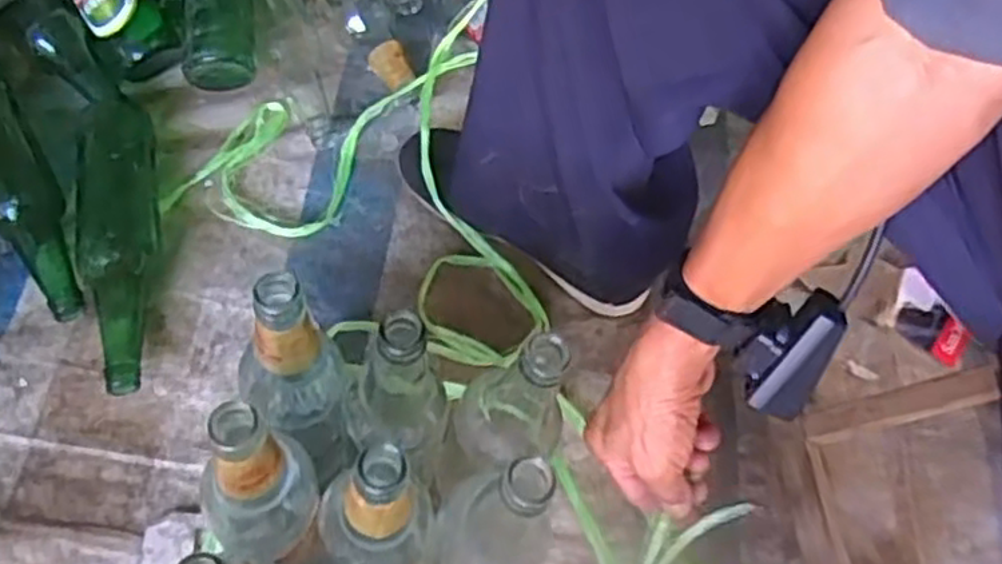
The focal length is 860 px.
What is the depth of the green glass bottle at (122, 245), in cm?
72.6
